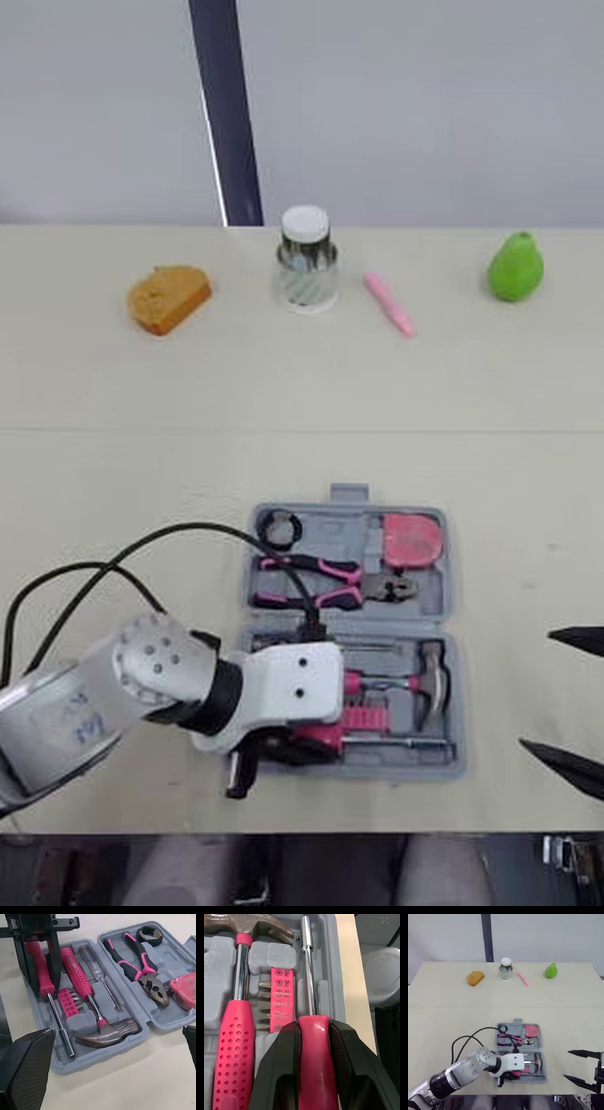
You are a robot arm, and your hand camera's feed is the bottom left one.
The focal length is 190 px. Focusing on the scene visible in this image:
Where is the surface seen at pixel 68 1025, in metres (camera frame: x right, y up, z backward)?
(-0.035, -0.016, -0.230)

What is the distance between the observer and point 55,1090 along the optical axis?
20.2 centimetres

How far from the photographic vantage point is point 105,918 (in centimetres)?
39.0

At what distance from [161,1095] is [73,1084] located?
0.315 ft

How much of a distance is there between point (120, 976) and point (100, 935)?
97 mm

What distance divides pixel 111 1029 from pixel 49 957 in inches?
4.59

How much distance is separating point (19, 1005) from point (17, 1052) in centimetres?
21.4

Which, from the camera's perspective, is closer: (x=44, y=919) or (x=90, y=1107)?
(x=90, y=1107)

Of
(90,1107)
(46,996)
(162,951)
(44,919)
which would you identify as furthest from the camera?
(162,951)

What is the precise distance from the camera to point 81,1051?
0.22 m

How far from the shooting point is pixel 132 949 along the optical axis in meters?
0.32

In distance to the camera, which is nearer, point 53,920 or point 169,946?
point 53,920

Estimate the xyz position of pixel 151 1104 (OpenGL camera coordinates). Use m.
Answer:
(0.056, -0.096, -0.195)

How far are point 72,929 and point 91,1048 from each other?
0.15 metres

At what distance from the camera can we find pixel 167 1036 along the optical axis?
0.24 m

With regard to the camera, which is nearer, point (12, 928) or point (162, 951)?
point (12, 928)

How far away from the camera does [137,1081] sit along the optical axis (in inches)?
8.20

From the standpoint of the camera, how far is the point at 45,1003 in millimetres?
249

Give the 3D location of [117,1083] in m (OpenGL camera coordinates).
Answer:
(0.021, -0.079, -0.207)

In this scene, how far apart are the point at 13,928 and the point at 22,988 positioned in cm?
9.1

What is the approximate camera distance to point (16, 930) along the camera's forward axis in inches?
8.60

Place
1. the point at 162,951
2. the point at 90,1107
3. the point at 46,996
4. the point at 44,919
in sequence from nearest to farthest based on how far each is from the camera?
1. the point at 90,1107
2. the point at 44,919
3. the point at 46,996
4. the point at 162,951

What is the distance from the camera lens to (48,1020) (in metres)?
0.24
